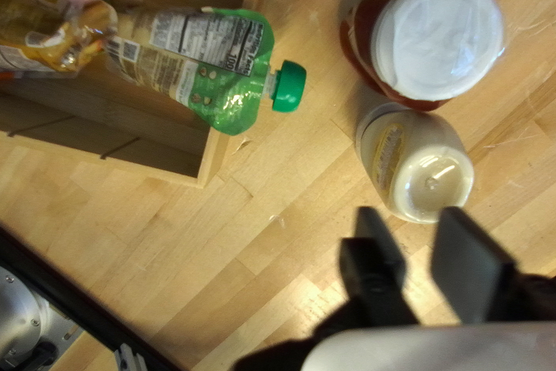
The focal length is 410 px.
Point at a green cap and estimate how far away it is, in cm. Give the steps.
Location: (291, 74)
Edges: (283, 112), (294, 62)
Span in pixels = √((294 - 283)² + (112 - 62)²) = 51 px
Physical span ≈ 3.1 cm
Distance = focal length · physical span / span in pixels = 410 · 3.1 / 51 = 24.9 cm
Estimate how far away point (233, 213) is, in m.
0.385
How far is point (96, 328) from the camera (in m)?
0.430
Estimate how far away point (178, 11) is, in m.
0.280
